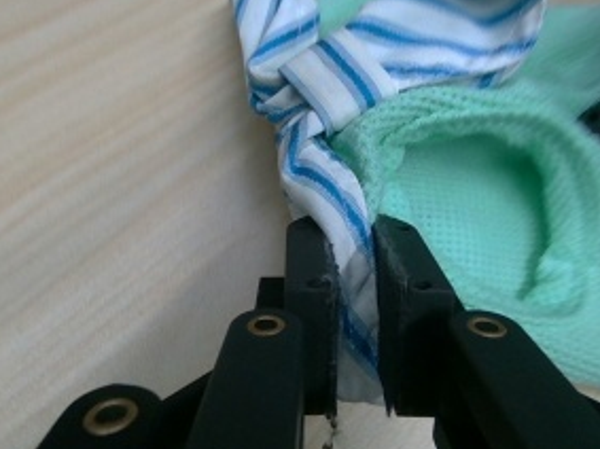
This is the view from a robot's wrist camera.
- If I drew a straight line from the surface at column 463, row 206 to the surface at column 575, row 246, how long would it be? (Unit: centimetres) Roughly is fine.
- About 3 centimetres
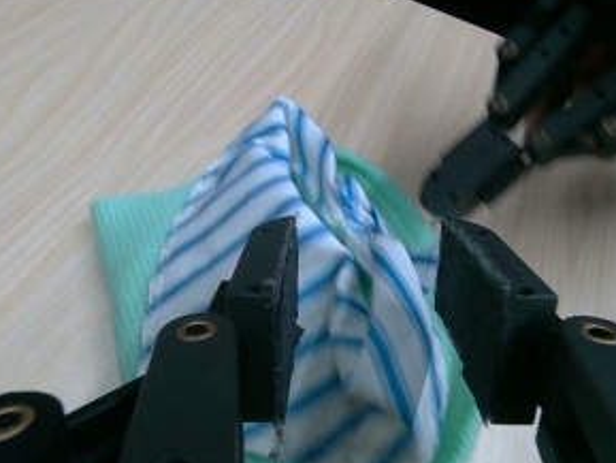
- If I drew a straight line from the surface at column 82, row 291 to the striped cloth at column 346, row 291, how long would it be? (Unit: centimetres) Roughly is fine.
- About 13 centimetres
